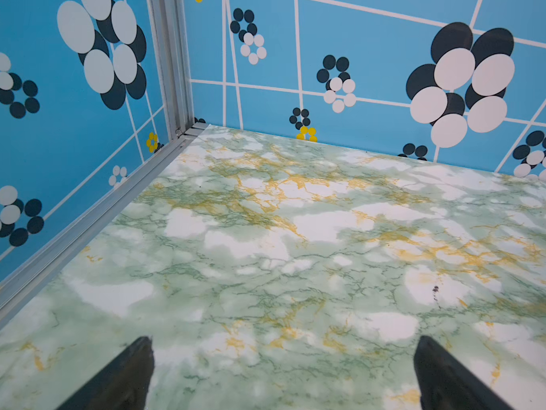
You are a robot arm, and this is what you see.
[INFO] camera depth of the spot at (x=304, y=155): 15.9 inches.
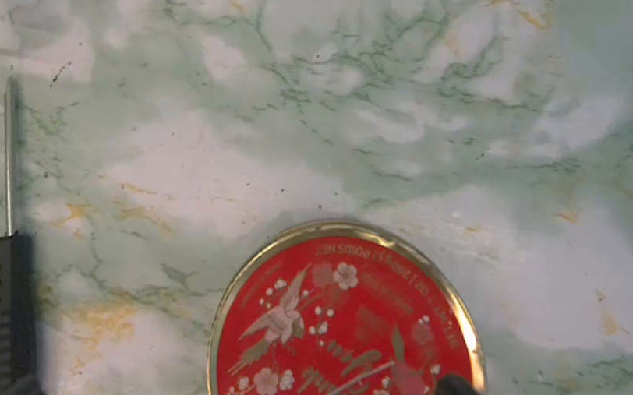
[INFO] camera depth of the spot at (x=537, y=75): 9.5 inches.
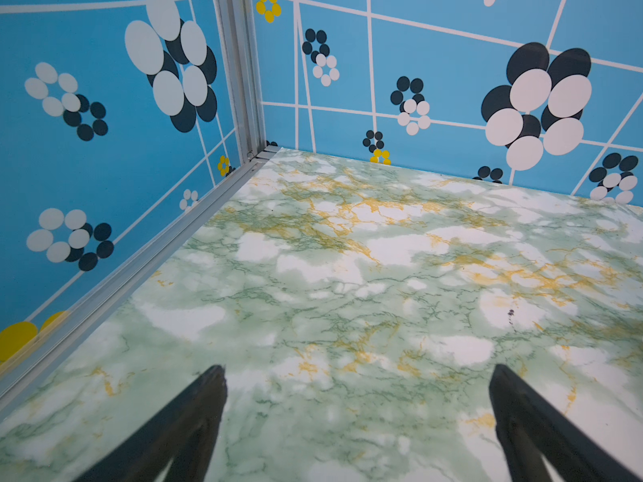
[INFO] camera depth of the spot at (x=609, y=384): 7.1 inches.
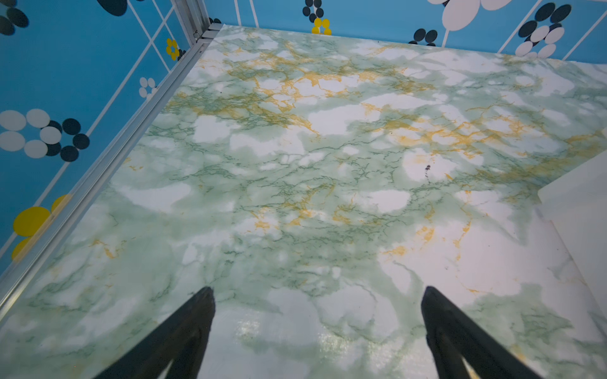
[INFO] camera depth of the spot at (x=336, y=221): 7.6 inches.
